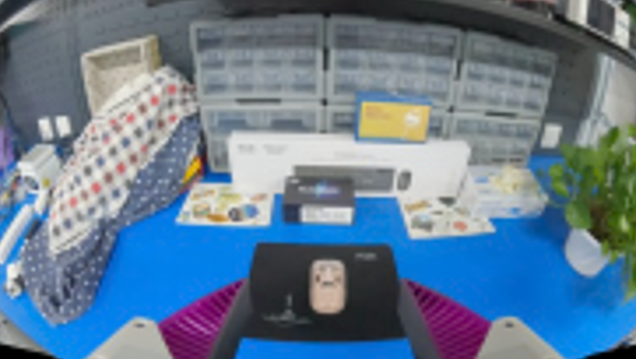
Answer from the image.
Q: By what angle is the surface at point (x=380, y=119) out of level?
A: 90 deg.
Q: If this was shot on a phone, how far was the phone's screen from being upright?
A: 35 deg.
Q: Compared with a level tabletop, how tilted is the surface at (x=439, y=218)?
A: 0 deg.
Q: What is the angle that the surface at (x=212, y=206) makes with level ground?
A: 1 deg.
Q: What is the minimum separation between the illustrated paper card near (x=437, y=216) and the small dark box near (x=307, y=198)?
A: 0.118m.
